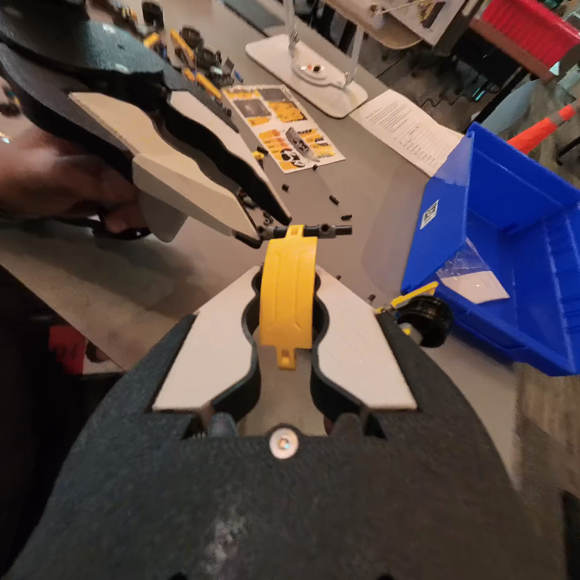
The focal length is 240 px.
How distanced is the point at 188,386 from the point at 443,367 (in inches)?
12.07

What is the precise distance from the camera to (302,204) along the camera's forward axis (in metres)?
0.331

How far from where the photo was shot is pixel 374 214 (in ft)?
1.208

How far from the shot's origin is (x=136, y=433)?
0.058 metres

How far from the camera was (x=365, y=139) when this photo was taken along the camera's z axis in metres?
0.451

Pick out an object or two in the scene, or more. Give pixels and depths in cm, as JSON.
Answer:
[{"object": "grey table", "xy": [157, 282], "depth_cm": 22.9}, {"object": "printed page", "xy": [408, 125], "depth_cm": 52.3}, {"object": "sticker sheet", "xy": [282, 125], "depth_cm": 39.1}, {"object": "yellow curved panel", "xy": [287, 301], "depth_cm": 10.6}]

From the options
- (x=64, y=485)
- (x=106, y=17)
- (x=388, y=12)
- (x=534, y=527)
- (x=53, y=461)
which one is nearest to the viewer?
(x=64, y=485)

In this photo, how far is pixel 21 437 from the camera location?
18.3 centimetres

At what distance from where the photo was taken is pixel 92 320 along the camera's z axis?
0.656ft

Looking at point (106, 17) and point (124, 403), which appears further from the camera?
point (106, 17)

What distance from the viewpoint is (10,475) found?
16.8cm

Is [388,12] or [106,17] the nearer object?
[388,12]

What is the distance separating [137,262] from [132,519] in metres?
0.232

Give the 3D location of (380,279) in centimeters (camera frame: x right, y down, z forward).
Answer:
(11.7, -1.4, 31.6)

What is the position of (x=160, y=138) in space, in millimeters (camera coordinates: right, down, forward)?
(-62, -73, 117)

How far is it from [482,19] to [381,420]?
183.9 cm

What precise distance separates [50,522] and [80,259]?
0.234 m

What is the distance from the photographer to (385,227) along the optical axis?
0.362 metres
